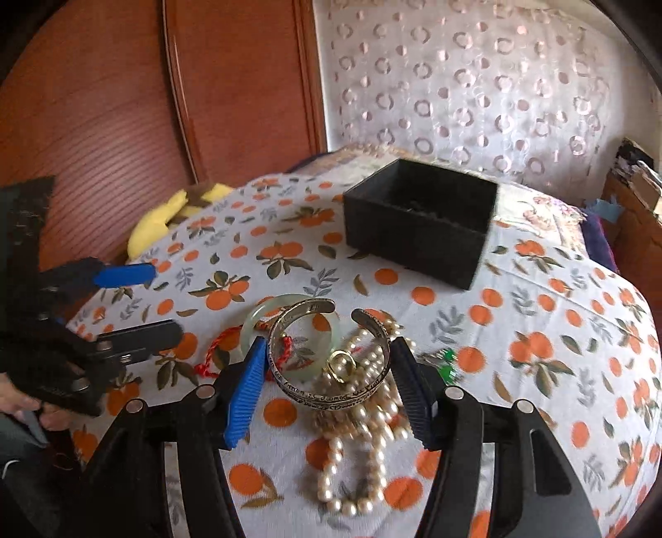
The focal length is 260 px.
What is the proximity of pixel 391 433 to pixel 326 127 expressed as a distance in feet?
8.111

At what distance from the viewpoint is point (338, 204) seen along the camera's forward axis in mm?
322

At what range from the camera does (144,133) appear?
549mm

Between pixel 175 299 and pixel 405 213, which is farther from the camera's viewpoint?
pixel 175 299

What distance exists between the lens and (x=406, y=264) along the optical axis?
21.8 cm

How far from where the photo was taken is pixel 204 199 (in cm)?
54.4

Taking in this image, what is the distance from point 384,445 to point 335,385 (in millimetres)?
49

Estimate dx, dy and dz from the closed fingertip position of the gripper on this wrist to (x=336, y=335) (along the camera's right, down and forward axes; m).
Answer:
(0.003, 0.003, 0.049)

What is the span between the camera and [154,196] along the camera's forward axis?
0.678m

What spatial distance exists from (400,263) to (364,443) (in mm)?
153

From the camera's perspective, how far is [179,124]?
2.109 feet

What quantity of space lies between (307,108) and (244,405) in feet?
4.546

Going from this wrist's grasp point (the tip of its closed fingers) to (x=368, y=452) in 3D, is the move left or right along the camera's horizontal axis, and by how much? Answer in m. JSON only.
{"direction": "right", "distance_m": 0.020}

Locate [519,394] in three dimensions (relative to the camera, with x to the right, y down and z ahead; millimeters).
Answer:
(126, 77, 122)

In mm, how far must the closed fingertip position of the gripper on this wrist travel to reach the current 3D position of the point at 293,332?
61

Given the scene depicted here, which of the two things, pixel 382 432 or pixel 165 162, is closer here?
pixel 382 432

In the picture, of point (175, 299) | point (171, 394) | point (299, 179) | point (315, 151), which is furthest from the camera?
point (315, 151)

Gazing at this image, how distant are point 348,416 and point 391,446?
1.30 inches

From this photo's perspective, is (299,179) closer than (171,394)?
No

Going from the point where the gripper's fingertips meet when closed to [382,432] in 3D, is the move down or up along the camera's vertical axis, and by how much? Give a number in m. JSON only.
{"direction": "down", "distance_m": 0.044}

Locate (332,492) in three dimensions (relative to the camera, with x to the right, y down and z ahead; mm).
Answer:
(1, 114, 101)

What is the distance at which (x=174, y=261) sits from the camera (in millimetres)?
269

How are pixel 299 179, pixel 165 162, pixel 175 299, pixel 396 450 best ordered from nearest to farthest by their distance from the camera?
pixel 396 450 → pixel 175 299 → pixel 299 179 → pixel 165 162

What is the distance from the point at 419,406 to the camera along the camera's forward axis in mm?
74

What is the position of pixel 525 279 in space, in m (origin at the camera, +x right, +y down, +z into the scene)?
(0.189, 0.000, 0.193)

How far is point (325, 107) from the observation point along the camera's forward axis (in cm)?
194.5

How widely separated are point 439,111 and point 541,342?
2016 millimetres
